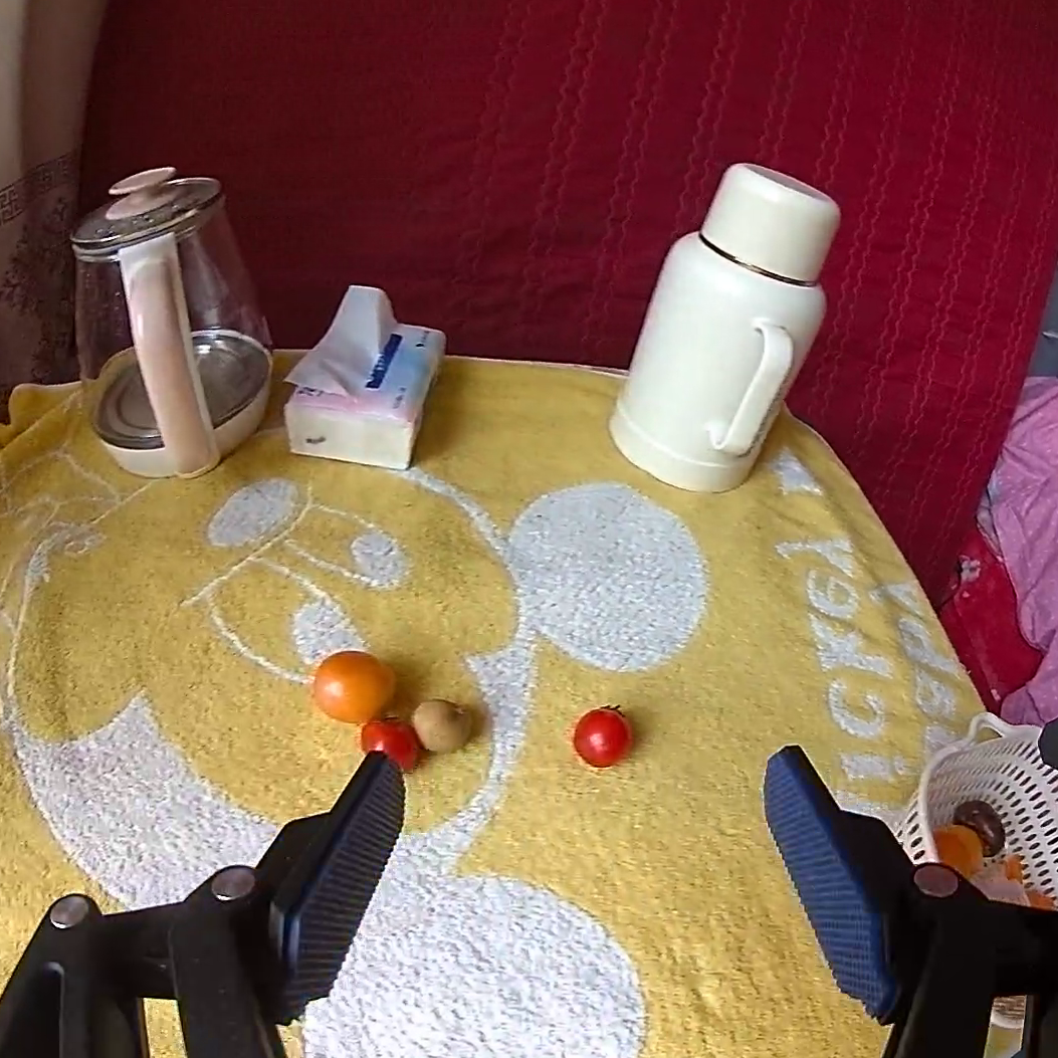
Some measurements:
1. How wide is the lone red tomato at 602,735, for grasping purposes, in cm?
3.1 centimeters
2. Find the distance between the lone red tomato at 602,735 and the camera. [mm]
305 millimeters
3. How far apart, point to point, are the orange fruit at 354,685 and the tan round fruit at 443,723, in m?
0.047 meters
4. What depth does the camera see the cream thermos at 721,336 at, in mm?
383 millimeters
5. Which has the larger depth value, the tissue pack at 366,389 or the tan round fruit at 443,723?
the tissue pack
